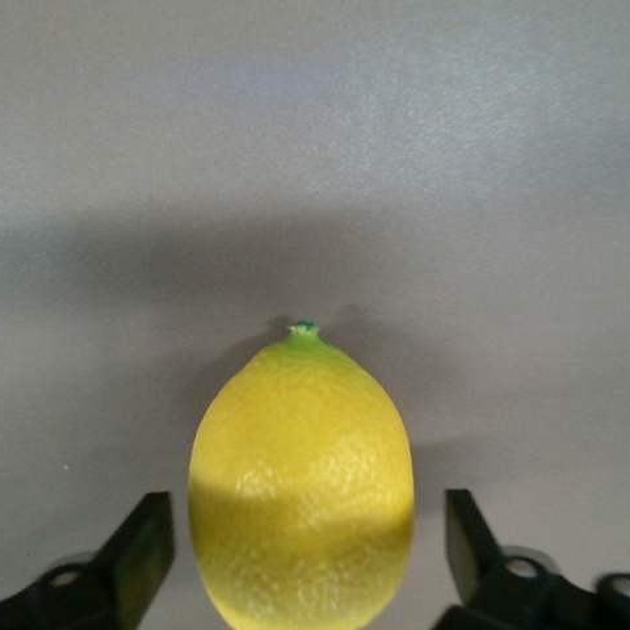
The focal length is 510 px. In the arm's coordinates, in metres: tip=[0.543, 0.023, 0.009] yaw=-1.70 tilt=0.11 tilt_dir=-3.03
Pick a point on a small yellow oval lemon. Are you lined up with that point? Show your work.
Small yellow oval lemon: at (303, 481)
Going straight down, the gripper lands at: (309, 501)
Offset right in the picture ≈ -0.001 m
Offset up in the picture ≈ 0.028 m
Picture right, in the arm's axes = (cos(yaw), sin(yaw)) = (cos(-1.70), sin(-1.70)) = (-0.129, -0.992)
Picture up, in the arm's axes = (-sin(yaw), cos(yaw)) = (0.992, -0.129)
Move = offset right · picture right + offset up · picture up = -0.001 · (-0.129, -0.992) + 0.028 · (0.992, -0.129) = (0.028, -0.003) m
New position = tip + move = (0.543, 0.023) + (0.028, -0.003) = (0.571, 0.020) m
Length of the move = √(0.028² + (-0.003)²) = 0.028 m
Lined up (within 0.02 m)? 0.028 ≥ 0.02, so no
